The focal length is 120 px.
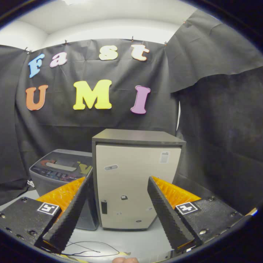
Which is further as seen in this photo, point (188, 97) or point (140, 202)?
point (188, 97)

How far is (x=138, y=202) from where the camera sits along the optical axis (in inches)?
7.76

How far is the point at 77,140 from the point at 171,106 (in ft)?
1.490

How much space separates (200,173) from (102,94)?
1.966 ft

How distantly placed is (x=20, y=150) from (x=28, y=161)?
0.291 feet

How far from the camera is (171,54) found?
450 millimetres

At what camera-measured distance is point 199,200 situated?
0.230 ft

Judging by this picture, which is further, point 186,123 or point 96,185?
point 186,123

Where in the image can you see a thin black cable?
(94, 248)

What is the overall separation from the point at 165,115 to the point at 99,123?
290 mm

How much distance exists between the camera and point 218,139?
38.5 centimetres

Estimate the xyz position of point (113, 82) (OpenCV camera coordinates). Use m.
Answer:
(-0.067, -0.227, 0.432)

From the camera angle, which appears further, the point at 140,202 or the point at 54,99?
the point at 54,99

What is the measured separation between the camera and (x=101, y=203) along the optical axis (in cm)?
18.9

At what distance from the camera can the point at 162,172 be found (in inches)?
7.45

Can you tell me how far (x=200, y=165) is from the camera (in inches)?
18.28

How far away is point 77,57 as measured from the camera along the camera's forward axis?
368 mm

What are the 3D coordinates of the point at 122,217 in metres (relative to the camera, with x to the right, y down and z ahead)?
(-0.014, 0.233, 0.203)

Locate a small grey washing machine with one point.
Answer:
(60, 171)

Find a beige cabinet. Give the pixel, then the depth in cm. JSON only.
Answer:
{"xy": [134, 179], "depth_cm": 18.7}
